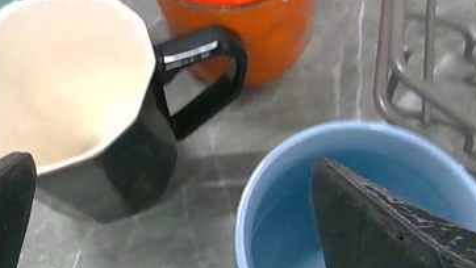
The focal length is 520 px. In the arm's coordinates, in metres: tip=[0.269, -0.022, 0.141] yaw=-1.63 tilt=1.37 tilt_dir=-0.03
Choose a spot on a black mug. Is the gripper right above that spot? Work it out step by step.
Black mug: at (53, 84)
Spot straight below the gripper: (218, 266)
Gap right in the picture ≈ -0.071 m
Gap up in the picture ≈ 0.072 m
Picture right, in the arm's axes = (cos(yaw), sin(yaw)) = (cos(-1.63), sin(-1.63)) = (-0.059, -0.998)
Picture up, in the arm's axes = (-sin(yaw), cos(yaw)) = (0.998, -0.059)
Move = gap right * picture right + gap up * picture up = -0.071 * (-0.059, -0.998) + 0.072 * (0.998, -0.059) = (0.076, 0.067) m
Target = tip + move = (0.269, -0.022) + (0.076, 0.067) = (0.345, 0.045) m
Distance to move = sqrt(0.076^2 + 0.067^2) = 0.101 m
Lined up (within 0.02 m)? 0.101 >= 0.02, so no
